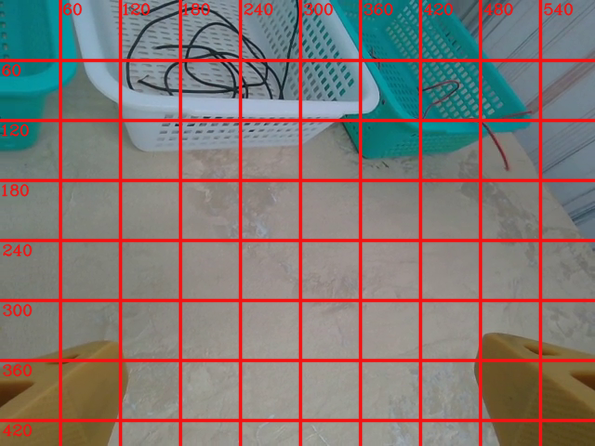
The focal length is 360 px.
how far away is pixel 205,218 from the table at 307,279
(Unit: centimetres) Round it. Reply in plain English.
As the crow flies, the table at 307,279 to pixel 205,218 is 11 centimetres.
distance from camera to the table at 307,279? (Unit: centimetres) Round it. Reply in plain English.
The table at 307,279 appears at a camera distance of 35 centimetres.
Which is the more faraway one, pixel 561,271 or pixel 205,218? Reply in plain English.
In terms of distance to the camera, between pixel 561,271 and pixel 205,218 the larger belongs to pixel 561,271.
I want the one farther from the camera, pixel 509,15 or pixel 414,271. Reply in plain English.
Between pixel 509,15 and pixel 414,271, the more distant from the lens is pixel 509,15.
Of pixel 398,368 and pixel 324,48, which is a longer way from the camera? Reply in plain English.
In this photo, of pixel 398,368 and pixel 324,48, the more distant one is pixel 324,48.
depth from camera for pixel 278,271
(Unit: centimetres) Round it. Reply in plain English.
The z-distance from the camera to pixel 278,271 is 34 centimetres.
